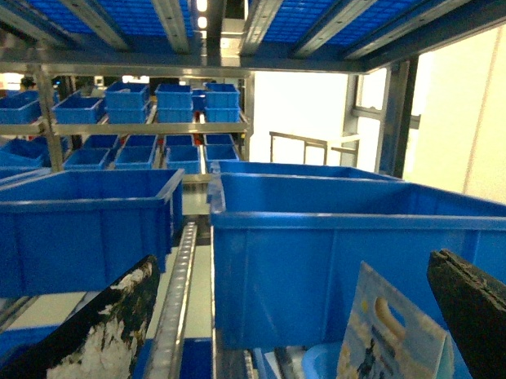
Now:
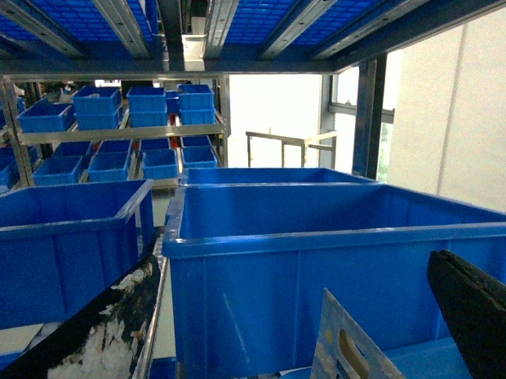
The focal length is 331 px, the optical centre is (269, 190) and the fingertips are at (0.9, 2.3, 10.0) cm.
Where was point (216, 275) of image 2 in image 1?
[257, 248]
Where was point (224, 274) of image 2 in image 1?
[264, 247]
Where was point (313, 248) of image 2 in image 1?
[348, 228]
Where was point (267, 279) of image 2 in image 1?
[303, 255]
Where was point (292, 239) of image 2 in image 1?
[329, 218]
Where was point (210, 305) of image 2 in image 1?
[249, 276]
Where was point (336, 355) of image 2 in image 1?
[372, 321]
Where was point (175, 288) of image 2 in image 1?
[219, 258]
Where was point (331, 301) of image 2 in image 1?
[369, 273]
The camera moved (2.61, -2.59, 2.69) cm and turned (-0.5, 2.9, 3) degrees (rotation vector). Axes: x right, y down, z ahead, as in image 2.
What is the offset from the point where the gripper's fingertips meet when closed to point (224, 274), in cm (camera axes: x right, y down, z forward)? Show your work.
Match in image 1: (264, 247)
Lens distortion: small
Without the rotation = (264, 247) rotated by (0.5, -2.9, -3) degrees = (250, 245)
Parallax in y = 245 − 274 = -29 px
Pixels from centre = 245 − 190 = 55 px
Depth = (focal length × move down − pixels from centre × move ahead) / parallax = (331 × (-2.59) − 55 × 2.69) / (-29) = (-857.29 − 147.95) / (-29) = -1005.24 / (-29) = 34.7 cm
Right of the camera = (x − centre x) × depth / focal length = (224 − 269) × 34.7 / 331 = -4.7 cm
Down from the camera = (y − centre y) × depth / focal length = (274 − 190) × 34.7 / 331 = 8.8 cm
Offset = (right, down, depth) − fingertips = (-4.7, 8.8, 34.7) − (0.9, 2.3, 10.0) = (-5.6, 6.5, 24.7) cm
Between the fingers? no
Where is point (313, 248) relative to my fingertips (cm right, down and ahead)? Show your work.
Match in image 1: (348, 228)
Lens distortion: small
Without the rotation = (348, 228) rotated by (0.5, -2.9, -3) degrees = (332, 221)
Parallax in y = 221 − 248 = -27 px
Pixels from centre = 221 − 190 = 31 px
Depth = (focal length × move down − pixels from centre × move ahead) / parallax = (331 × (-2.59) − 31 × 2.69) / (-27) = (-857.29 − 83.39) / (-27) = -940.68 / (-27) = 34.8 cm
Right of the camera = (x − centre x) × depth / focal length = (313 − 269) × 34.8 / 331 = 4.6 cm
Down from the camera = (y − centre y) × depth / focal length = (248 − 190) × 34.8 / 331 = 6.1 cm
Offset = (right, down, depth) − fingertips = (4.6, 6.1, 34.8) − (0.9, 2.3, 10.0) = (3.7, 3.8, 24.8) cm
Between the fingers? no
